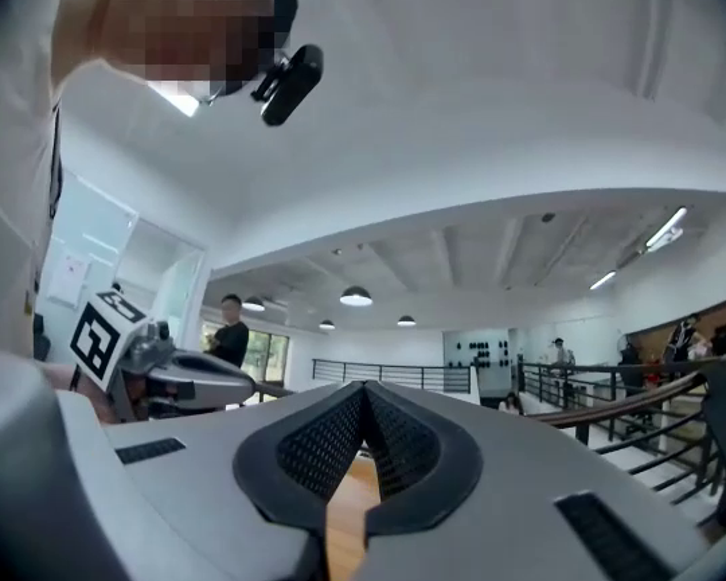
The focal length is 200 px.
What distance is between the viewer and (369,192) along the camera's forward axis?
54.34 inches

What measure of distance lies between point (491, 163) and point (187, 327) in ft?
10.060

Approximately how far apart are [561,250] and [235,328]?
5.567m

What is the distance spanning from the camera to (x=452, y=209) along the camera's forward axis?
3.549 ft

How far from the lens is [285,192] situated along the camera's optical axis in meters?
1.899

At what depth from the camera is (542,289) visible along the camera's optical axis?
15.754ft

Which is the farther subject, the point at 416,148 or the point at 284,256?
the point at 284,256

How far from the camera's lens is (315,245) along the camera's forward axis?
1.549 meters

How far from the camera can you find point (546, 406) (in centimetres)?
292.3

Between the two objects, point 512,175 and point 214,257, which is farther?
point 214,257

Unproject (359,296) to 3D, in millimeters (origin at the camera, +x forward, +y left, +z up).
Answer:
(2741, 46, -83)

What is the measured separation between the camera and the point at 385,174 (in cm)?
137.2

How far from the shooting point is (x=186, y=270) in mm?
1878

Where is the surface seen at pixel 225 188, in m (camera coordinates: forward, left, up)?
(2.082, 1.716, 1.217)

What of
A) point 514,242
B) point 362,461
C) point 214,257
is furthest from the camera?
point 514,242

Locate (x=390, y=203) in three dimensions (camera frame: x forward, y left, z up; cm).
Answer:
(126.3, -17.9, 57.3)

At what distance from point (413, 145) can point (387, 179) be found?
39.6 centimetres

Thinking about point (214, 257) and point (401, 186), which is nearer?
point (401, 186)

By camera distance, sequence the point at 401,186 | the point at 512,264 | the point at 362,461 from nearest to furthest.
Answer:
the point at 362,461 → the point at 401,186 → the point at 512,264

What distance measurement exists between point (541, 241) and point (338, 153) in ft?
13.758

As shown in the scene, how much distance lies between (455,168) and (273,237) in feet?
5.166

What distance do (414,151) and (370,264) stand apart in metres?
2.926

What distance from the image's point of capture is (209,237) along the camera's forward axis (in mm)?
1991
